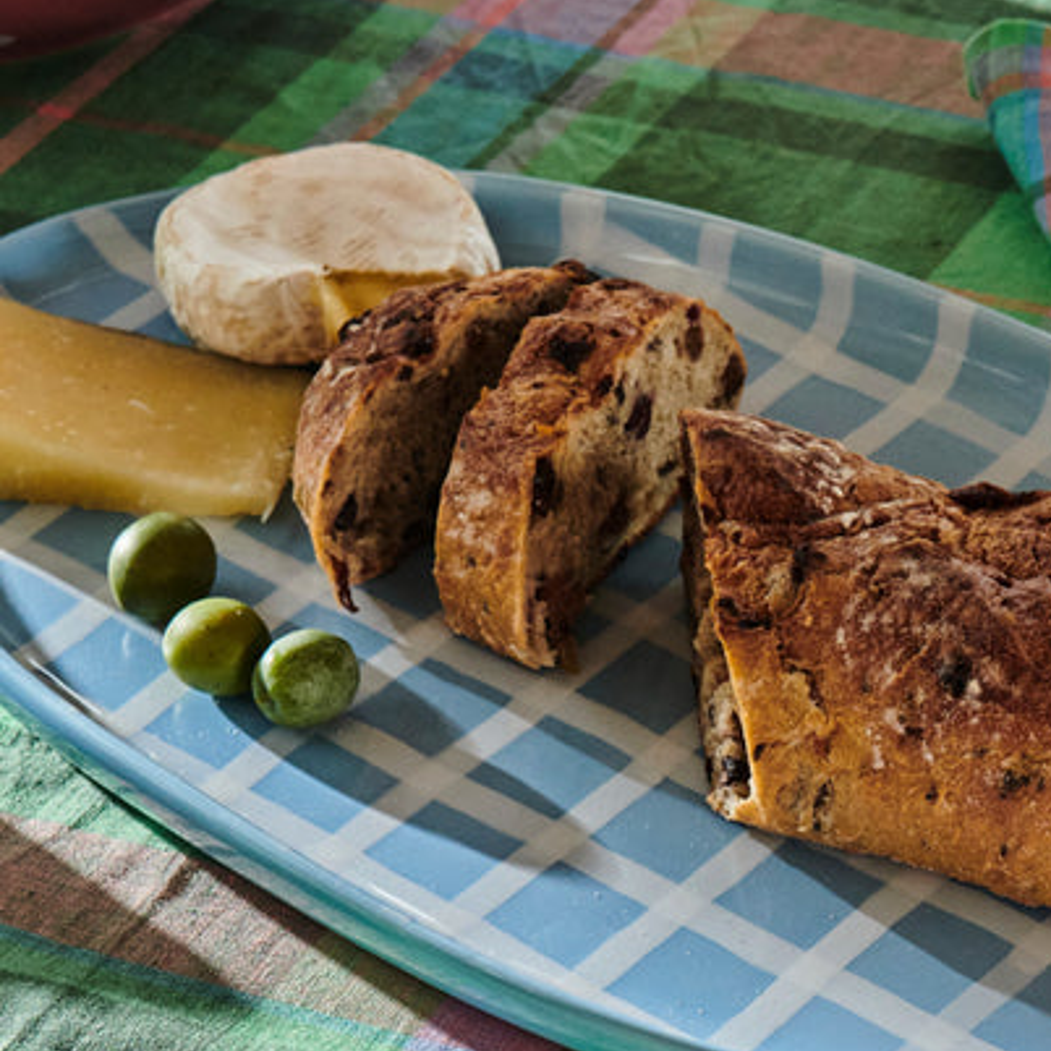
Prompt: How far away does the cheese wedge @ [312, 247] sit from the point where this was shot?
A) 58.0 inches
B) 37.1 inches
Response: B

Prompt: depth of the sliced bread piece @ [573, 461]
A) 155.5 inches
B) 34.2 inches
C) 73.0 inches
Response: B

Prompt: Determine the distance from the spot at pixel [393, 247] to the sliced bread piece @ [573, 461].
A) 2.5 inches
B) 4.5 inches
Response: B

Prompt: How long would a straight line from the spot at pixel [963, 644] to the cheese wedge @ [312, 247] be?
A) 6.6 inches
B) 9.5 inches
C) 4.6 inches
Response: B

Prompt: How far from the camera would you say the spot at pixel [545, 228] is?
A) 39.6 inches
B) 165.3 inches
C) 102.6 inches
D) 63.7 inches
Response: A

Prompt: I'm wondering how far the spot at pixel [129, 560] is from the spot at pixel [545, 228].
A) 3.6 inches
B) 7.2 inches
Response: B

